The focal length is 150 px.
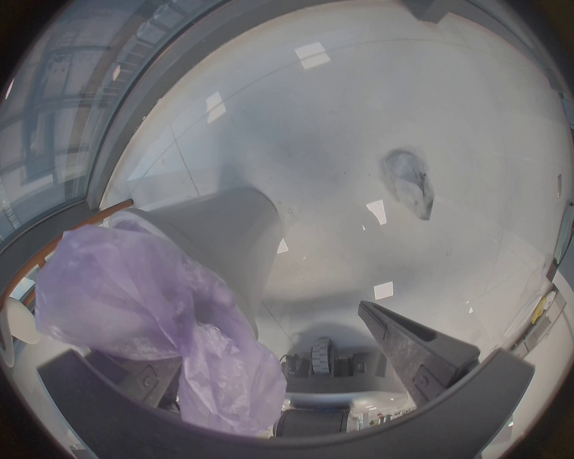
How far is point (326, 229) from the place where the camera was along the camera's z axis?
0.32 metres

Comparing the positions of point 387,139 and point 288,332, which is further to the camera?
point 288,332

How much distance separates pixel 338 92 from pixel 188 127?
316mm

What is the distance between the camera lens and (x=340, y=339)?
0.48 m

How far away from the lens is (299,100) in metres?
0.23

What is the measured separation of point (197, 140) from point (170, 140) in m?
0.09

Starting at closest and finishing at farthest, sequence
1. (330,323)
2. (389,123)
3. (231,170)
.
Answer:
(389,123) → (231,170) → (330,323)

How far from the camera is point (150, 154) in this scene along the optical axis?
0.31 metres

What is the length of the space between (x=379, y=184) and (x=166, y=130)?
0.49 meters

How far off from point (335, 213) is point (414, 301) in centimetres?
37.6

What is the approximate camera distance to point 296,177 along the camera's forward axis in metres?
0.29

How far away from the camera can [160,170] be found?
32.7 centimetres

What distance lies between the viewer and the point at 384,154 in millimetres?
238

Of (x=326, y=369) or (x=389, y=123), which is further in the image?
(x=326, y=369)

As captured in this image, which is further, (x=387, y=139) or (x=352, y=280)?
(x=352, y=280)

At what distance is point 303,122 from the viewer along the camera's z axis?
0.801 feet

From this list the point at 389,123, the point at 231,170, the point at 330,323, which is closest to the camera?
the point at 389,123

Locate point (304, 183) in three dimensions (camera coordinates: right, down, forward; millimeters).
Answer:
(35, -92, 292)

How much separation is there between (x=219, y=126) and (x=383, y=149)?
1.049 feet

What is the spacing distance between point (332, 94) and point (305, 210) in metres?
0.23

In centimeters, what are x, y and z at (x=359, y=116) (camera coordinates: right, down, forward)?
(13.0, -20.2, 22.0)

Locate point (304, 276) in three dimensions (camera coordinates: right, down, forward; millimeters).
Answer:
(47, 118, 386)

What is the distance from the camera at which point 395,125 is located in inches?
8.28
